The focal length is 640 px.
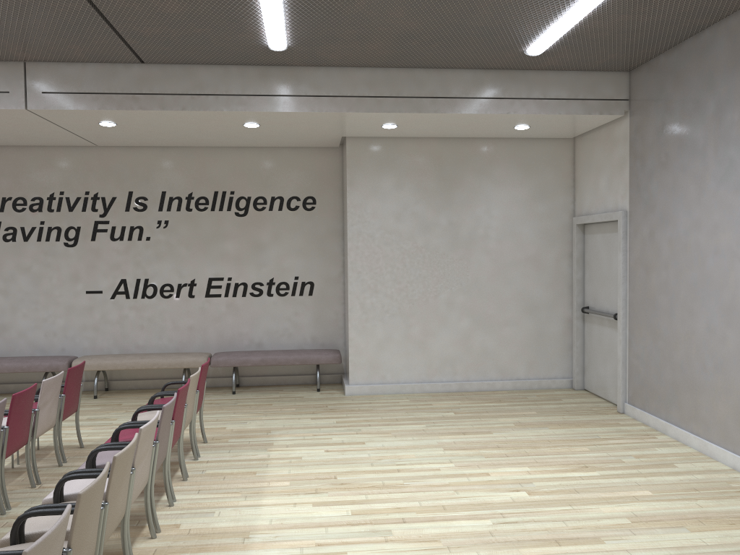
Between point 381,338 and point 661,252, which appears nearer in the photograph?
point 661,252

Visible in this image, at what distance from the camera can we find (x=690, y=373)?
20.7 ft

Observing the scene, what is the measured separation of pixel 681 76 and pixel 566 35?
128 centimetres

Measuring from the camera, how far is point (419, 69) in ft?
23.5

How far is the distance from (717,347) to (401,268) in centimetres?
408

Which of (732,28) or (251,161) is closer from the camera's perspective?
(732,28)

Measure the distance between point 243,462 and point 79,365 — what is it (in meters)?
1.87

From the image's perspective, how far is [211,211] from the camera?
9.35 m

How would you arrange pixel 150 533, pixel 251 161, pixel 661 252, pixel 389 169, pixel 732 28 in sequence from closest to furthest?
pixel 150 533
pixel 732 28
pixel 661 252
pixel 389 169
pixel 251 161

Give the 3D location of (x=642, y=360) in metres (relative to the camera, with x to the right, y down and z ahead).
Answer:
(3.07, 0.92, 7.21)

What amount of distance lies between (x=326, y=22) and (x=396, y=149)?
313 centimetres

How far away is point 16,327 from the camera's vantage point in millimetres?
9149

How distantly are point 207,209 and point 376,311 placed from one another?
2.90m

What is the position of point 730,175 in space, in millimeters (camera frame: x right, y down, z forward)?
(3190, -911, 5675)

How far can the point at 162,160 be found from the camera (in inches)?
364

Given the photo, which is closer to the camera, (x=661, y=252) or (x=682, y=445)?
(x=682, y=445)

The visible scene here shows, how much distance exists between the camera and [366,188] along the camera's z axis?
8704 millimetres

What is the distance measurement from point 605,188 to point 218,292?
5.51 m

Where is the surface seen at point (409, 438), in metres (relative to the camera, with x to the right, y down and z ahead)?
(0.41, 1.67, 6.70)

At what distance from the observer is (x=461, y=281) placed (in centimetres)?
888

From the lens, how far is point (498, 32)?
6.02 metres

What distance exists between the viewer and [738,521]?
457 cm

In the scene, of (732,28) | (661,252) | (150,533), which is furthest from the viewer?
(661,252)
